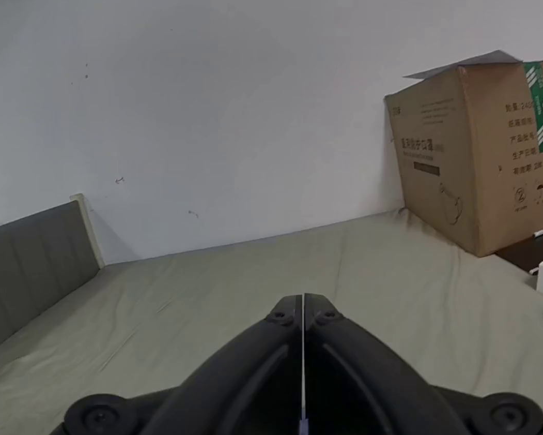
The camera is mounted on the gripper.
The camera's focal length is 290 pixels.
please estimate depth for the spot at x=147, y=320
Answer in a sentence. That's 75.1 centimetres.
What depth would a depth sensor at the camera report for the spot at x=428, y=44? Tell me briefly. Roughly 101.4 centimetres from the viewpoint.
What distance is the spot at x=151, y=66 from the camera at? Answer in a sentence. It's roughly 112.8 centimetres from the lens.
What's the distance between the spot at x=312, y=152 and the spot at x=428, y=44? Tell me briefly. Close to 73.1 centimetres.
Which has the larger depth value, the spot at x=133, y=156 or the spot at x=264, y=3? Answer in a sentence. The spot at x=133, y=156 is the farther one.
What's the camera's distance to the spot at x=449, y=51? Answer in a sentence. The camera is 101.0 centimetres from the spot at x=449, y=51.
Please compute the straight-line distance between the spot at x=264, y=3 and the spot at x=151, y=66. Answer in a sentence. It's about 57.5 centimetres.
